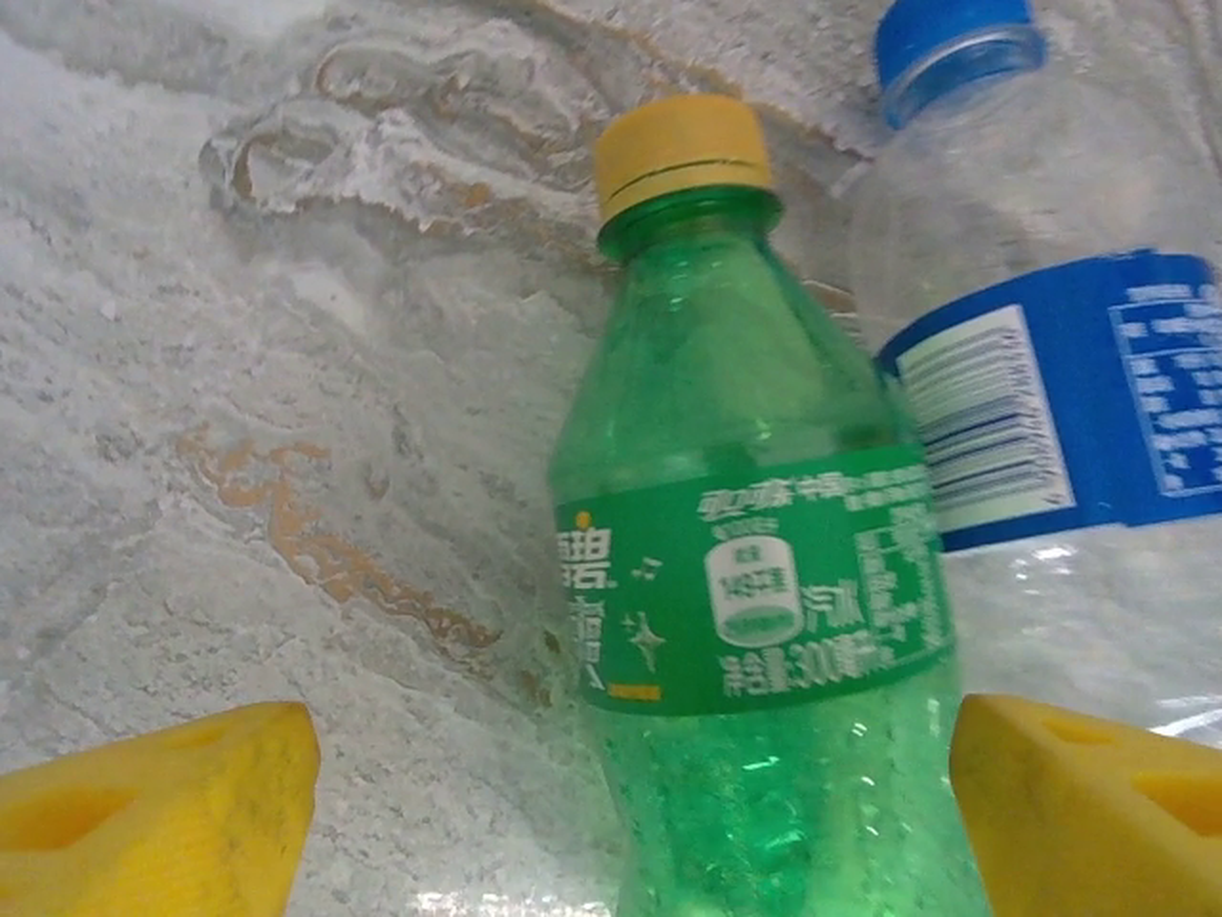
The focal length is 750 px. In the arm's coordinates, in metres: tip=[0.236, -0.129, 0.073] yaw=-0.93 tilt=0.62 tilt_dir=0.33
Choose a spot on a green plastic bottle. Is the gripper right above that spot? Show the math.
Green plastic bottle: at (749, 535)
Spot straight below the gripper: (610, 719)
Offset right in the image ≈ 0.016 m
Offset up in the image ≈ 0.025 m
Image right, in the arm's axes = (cos(yaw), sin(yaw)) = (cos(-0.93), sin(-0.93)) = (0.598, -0.802)
Image up, in the arm's axes = (-sin(yaw), cos(yaw)) = (0.802, 0.598)
Move = offset right × image right + offset up × image up = 0.016 × (0.598, -0.802) + 0.025 × (0.802, 0.598) = (0.030, 0.002) m
Target = tip + move = (0.236, -0.129) + (0.030, 0.002) = (0.266, -0.127) m
Length of the move = √(0.030² + 0.002²) = 0.030 m
Lined up (within 0.02 m)? 0.030 ≥ 0.02, so no
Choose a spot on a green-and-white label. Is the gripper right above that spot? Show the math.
Green-and-white label: at (783, 587)
Spot straight below the gripper: (610, 719)
Offset right in the image ≈ 0.020 m
Offset up in the image ≈ 0.019 m
Image right, in the arm's axes = (cos(yaw), sin(yaw)) = (cos(-0.93), sin(-0.93)) = (0.598, -0.802)
Image up, in the arm's axes = (-sin(yaw), cos(yaw)) = (0.802, 0.598)
Move = offset right × image right + offset up × image up = 0.020 × (0.598, -0.802) + 0.019 × (0.802, 0.598) = (0.027, -0.005) m
Target = tip + move = (0.236, -0.129) + (0.027, -0.005) = (0.263, -0.134) m
Length of the move = √(0.027² + (-0.005)²) = 0.027 m
Lined up (within 0.02 m)? 0.027 ≥ 0.02, so no
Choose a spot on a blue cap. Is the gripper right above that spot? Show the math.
Blue cap: at (913, 27)
Spot straight below the gripper: (610, 719)
Offset right in the image ≈ 0.063 m
Offset up in the image ≈ 0.126 m
Image right, in the arm's axes = (cos(yaw), sin(yaw)) = (cos(-0.93), sin(-0.93)) = (0.598, -0.802)
Image up, in the arm's axes = (-sin(yaw), cos(yaw)) = (0.802, 0.598)
Move = offset right × image right + offset up × image up = 0.063 × (0.598, -0.802) + 0.126 × (0.802, 0.598) = (0.139, 0.025) m
Target = tip + move = (0.236, -0.129) + (0.139, 0.025) = (0.375, -0.104) m
Length of the move = √(0.139² + 0.025²) = 0.141 m
Lined up (within 0.02 m)? 0.141 ≥ 0.02, so no
